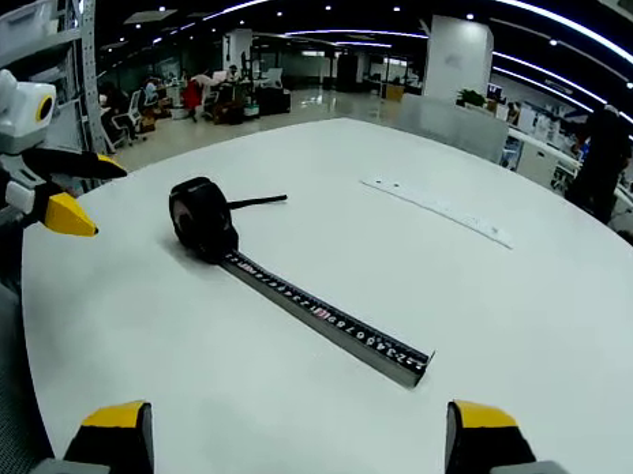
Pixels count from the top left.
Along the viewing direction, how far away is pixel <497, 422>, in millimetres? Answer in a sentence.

In camera coordinates, pixel <497, 422> has a depth of 71 millimetres.

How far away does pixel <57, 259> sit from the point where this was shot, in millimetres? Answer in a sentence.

In camera coordinates, pixel <57, 259> has a depth of 304 millimetres.

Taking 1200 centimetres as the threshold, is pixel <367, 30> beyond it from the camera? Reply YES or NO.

NO

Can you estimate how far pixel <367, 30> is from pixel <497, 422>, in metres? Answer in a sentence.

Measured in 3D, the distance from pixel <497, 422> to pixel <367, 30> is 7.258 metres.

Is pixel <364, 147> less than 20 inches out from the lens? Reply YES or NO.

NO

